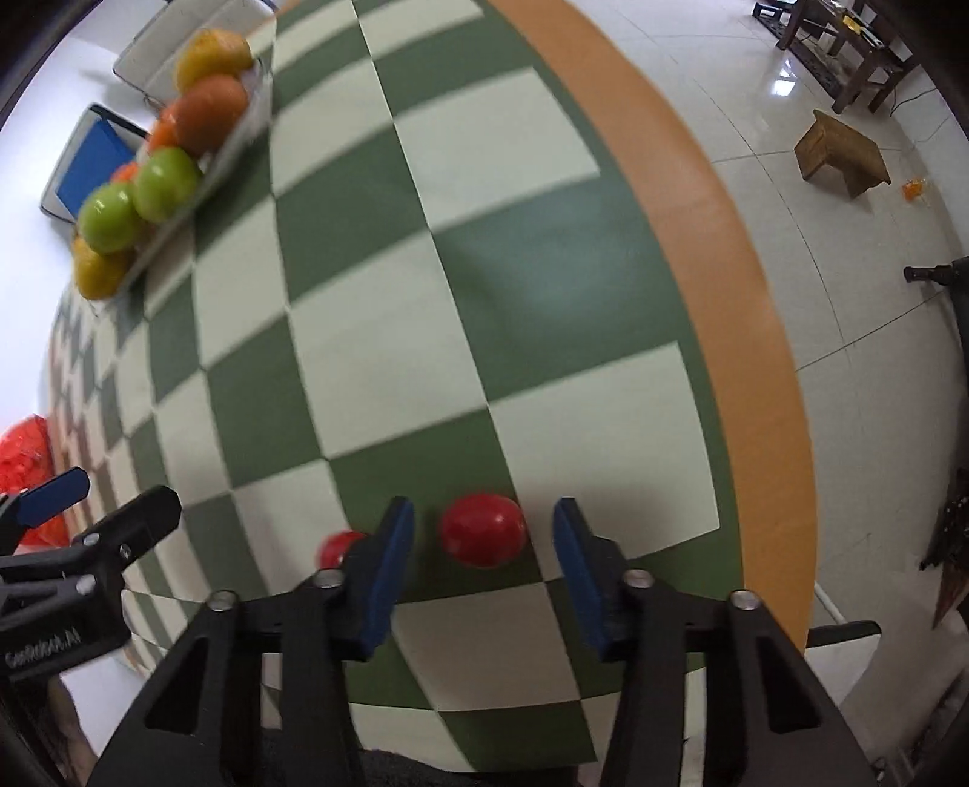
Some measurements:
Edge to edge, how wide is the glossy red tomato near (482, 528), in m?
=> ~0.029 meters
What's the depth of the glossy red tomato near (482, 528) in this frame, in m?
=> ~0.120 meters
